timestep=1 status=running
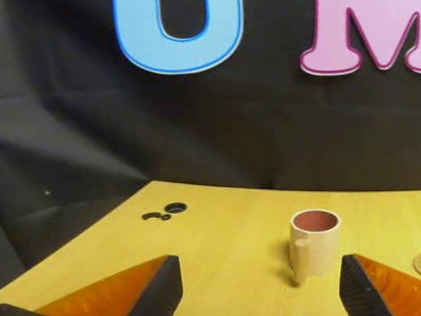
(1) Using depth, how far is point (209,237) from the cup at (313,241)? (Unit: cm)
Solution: 22.8 cm
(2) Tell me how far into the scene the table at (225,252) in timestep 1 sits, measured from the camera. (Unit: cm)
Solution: 56.9 cm
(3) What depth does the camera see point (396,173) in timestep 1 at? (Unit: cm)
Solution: 65.4 cm
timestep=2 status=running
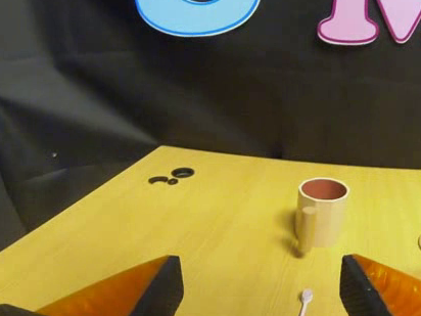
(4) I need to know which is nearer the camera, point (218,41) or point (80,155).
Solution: point (218,41)
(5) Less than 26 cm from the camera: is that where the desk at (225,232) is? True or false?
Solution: false
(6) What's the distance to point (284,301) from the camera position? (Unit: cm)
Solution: 38.3 cm
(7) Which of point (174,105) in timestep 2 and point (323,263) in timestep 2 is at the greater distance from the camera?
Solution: point (174,105) in timestep 2
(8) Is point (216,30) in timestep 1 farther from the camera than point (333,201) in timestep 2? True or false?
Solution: true
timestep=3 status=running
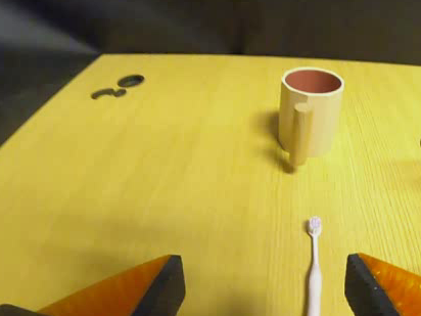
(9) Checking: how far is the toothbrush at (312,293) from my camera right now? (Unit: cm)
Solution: 25.5 cm
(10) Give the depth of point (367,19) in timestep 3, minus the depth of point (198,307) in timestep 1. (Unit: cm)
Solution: 7.2 cm
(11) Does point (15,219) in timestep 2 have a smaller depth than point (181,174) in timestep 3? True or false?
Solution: false
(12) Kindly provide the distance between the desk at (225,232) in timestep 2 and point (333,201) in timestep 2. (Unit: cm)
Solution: 19.1 cm
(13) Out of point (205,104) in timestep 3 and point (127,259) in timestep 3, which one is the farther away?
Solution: point (205,104) in timestep 3
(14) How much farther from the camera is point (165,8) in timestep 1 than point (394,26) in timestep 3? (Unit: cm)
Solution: 9.2 cm
